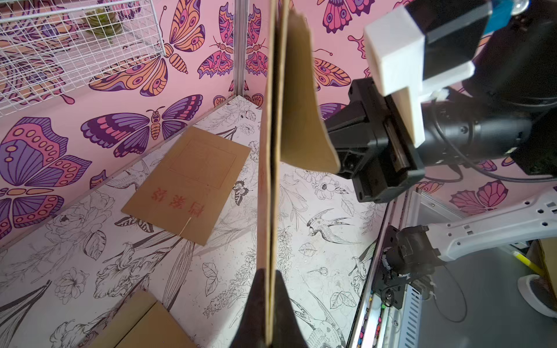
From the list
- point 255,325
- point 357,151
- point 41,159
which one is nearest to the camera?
point 255,325

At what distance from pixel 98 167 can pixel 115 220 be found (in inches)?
6.00

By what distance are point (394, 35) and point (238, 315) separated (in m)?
0.497

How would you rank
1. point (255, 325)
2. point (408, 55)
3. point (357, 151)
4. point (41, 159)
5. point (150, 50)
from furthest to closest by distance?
point (150, 50)
point (41, 159)
point (357, 151)
point (408, 55)
point (255, 325)

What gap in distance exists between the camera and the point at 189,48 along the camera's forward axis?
59.6 cm

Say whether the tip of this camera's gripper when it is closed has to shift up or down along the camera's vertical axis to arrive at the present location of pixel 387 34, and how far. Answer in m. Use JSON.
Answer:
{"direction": "up", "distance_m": 0.120}

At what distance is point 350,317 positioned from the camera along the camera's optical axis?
1.476ft

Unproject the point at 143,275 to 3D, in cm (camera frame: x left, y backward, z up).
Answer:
(27.9, -43.5, -21.9)

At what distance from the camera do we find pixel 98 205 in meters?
0.502

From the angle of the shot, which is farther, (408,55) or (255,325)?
(408,55)

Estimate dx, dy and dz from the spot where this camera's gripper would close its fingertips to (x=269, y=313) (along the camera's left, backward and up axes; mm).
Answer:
(0, 31, 7)

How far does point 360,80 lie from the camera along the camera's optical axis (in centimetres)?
19.4

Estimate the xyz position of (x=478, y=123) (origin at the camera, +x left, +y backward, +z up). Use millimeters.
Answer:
(-186, -173, 39)

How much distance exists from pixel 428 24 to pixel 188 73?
0.677 m

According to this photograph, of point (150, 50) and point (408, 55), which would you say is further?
point (150, 50)

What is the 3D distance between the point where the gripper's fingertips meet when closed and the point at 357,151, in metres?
0.127

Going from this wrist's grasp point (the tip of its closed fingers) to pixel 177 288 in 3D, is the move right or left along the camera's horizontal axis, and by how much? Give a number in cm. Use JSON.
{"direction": "left", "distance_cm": 20.1}

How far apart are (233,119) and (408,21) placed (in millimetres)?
712

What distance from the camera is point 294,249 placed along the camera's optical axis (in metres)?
0.521

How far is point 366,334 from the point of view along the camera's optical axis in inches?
17.07

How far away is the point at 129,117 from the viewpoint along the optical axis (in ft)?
1.776

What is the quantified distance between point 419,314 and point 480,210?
404mm

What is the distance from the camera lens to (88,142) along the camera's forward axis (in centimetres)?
48.4

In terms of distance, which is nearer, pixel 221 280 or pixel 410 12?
pixel 410 12

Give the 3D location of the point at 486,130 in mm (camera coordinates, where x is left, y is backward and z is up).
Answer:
(-194, -174, 33)

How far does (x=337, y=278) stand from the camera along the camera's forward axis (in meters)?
0.494

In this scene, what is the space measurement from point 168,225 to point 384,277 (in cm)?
56.9
